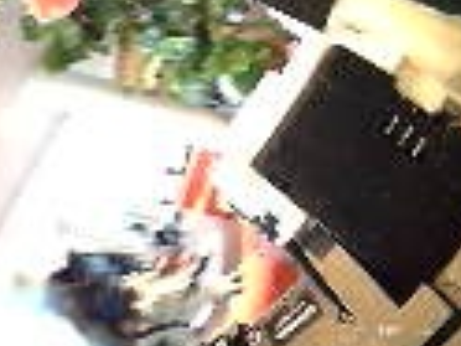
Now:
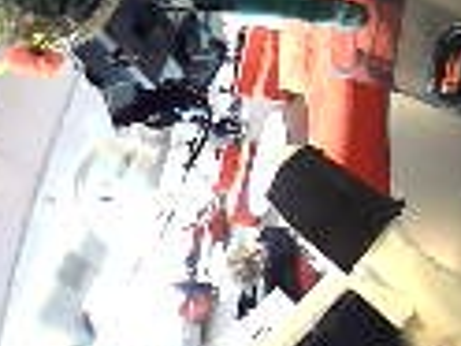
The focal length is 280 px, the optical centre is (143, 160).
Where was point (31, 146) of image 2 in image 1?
out of view
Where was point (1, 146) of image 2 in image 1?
out of view
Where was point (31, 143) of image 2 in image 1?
out of view
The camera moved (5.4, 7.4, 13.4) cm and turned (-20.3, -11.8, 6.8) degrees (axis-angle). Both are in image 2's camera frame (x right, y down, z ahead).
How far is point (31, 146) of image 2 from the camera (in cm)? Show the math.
Match in image 1: out of view, so can't triangulate
Depth by eye: about 296.8 cm
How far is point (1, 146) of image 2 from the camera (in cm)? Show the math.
Match in image 1: out of view, so can't triangulate
Depth by eye: about 250.0 cm
